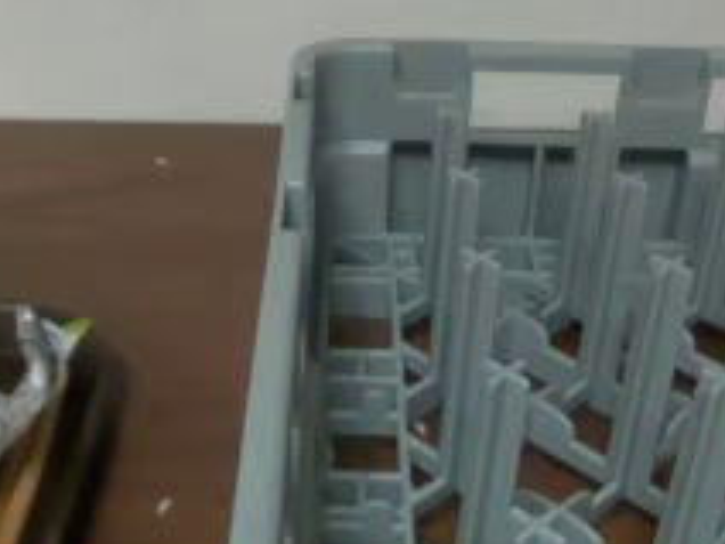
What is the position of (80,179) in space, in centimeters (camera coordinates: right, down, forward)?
(-14.1, -4.6, 54.7)

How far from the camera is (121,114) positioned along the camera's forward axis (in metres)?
0.607

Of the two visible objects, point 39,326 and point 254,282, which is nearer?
point 39,326

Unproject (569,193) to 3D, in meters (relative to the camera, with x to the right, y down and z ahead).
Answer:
(0.084, -0.032, 0.457)

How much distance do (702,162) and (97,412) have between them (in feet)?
0.809

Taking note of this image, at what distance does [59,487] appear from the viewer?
13.62 inches

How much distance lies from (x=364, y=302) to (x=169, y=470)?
0.356 ft

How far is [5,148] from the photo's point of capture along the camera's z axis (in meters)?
0.576

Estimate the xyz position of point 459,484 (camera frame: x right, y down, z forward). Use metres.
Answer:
(0.029, 0.065, 0.340)

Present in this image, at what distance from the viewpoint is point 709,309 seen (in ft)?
1.429

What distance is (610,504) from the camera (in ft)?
1.114

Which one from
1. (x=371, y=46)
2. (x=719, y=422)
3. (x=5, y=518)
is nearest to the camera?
(x=719, y=422)

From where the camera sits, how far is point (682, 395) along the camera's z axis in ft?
1.295

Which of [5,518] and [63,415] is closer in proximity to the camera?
[5,518]

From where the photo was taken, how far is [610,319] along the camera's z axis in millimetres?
389

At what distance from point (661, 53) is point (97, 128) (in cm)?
30.9

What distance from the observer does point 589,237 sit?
1.417 ft

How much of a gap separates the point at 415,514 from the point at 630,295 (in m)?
0.127

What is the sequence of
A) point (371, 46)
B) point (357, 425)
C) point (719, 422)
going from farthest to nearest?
point (371, 46)
point (357, 425)
point (719, 422)

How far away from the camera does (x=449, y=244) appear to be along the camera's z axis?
0.418 metres

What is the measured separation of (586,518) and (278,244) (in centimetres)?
12.5

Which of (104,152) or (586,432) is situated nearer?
(586,432)

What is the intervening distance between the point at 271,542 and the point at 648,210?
276mm
